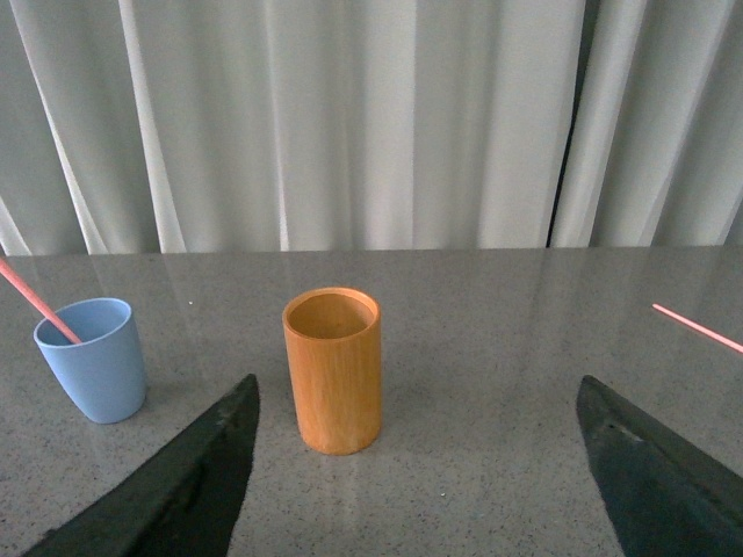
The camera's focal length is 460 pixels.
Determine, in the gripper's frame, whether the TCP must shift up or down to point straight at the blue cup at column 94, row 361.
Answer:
down
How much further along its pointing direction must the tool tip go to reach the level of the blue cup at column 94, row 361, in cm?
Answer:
roughly 22.9 cm
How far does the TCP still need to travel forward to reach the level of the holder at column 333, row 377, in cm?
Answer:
roughly 19.9 cm
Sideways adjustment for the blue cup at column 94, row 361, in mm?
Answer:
left 245 mm
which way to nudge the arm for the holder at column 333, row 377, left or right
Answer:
left
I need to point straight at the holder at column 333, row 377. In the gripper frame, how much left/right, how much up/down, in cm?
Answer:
left 3.9 cm / down 17.3 cm
